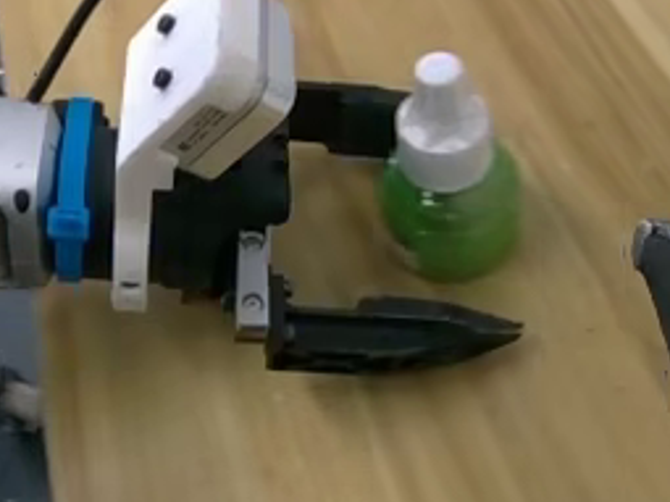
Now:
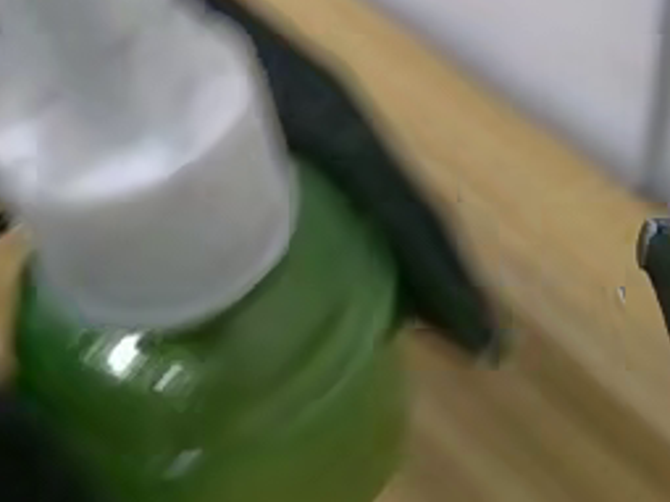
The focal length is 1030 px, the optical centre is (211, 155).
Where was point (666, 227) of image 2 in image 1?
on the gripper
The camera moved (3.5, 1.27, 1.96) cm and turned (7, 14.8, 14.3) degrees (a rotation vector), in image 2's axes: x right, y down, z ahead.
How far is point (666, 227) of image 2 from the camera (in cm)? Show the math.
In image 1: it moves with the camera, so can't triangulate
Depth ~ 9.8 cm
